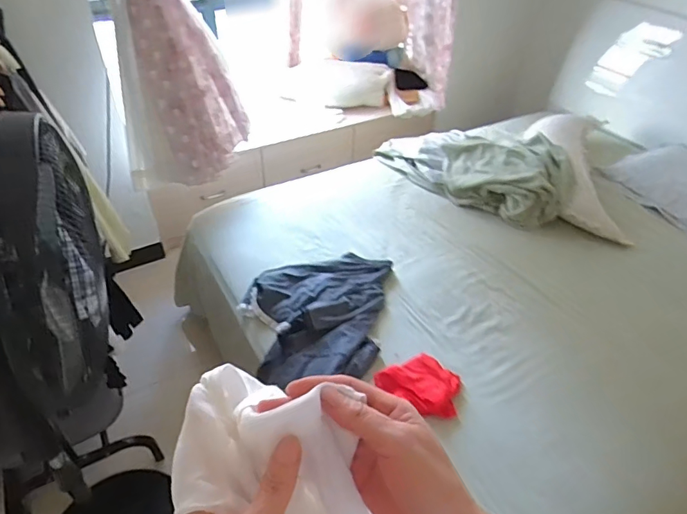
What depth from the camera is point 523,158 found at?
5.211ft

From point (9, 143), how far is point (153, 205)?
145.1 cm

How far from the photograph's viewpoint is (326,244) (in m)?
1.51

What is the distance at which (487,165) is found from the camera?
5.462ft

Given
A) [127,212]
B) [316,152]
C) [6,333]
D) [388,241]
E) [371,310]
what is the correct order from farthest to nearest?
[316,152] → [127,212] → [388,241] → [371,310] → [6,333]

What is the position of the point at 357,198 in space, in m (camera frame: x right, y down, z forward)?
(0.053, -0.217, 1.718)

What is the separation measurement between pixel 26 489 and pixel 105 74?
130.8 cm

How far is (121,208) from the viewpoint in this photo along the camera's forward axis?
1.95 meters

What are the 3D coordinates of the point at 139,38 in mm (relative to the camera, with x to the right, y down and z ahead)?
(-626, -671, 1431)

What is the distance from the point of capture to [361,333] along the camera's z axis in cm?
119.1

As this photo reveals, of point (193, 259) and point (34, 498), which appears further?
point (193, 259)

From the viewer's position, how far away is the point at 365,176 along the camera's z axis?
1.85m

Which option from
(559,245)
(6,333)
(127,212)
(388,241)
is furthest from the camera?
(127,212)

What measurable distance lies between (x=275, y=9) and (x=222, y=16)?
10.51 inches

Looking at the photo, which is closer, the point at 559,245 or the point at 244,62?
the point at 559,245

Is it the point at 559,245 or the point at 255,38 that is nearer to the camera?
the point at 559,245

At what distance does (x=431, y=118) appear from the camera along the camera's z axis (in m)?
2.40

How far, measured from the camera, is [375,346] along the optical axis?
1.18 m

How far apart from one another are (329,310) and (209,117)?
91.9 centimetres

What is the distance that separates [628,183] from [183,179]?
1748 mm

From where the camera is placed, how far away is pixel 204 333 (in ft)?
5.65

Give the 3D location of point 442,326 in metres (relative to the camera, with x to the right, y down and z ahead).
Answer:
(0.274, 0.193, 1.291)

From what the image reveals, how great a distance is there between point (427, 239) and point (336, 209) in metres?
0.34
